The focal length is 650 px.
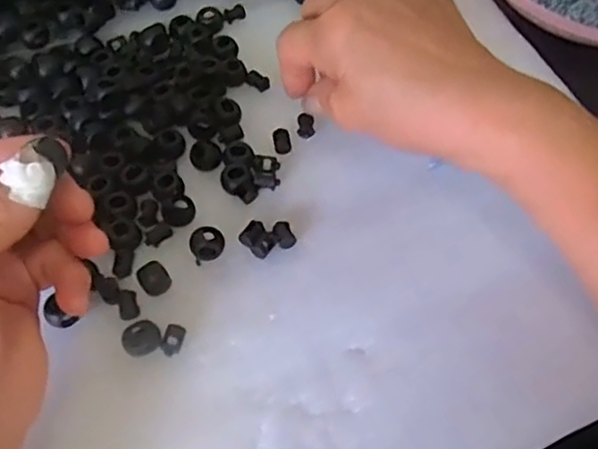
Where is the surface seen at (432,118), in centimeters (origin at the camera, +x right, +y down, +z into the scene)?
(5.8, -4.6, 28.1)

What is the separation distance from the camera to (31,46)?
1.310 feet

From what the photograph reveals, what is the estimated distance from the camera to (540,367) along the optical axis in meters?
0.31

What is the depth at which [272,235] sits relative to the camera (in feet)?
1.12

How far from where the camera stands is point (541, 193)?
0.28 meters

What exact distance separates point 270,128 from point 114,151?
0.288ft

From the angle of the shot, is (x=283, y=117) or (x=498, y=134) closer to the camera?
(x=498, y=134)

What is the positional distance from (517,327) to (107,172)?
22.9cm

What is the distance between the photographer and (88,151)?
0.36 metres

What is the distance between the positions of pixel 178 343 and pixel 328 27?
162 millimetres

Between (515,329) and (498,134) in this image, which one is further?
(515,329)

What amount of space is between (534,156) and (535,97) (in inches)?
1.00

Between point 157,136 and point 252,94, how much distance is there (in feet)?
0.21

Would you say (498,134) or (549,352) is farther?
(549,352)

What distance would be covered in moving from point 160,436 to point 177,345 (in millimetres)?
42

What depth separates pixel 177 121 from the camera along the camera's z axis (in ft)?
1.23

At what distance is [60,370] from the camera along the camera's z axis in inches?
11.96

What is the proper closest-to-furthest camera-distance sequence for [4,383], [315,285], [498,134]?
[4,383] < [498,134] < [315,285]

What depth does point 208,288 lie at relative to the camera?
1.080ft

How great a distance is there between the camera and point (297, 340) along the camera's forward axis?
31.8 cm

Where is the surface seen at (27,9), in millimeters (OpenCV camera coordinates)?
(-165, -131, 401)

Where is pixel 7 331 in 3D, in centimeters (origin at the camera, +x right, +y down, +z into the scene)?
(-11.3, 4.2, 25.6)

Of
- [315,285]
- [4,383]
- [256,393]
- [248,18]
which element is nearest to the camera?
[4,383]
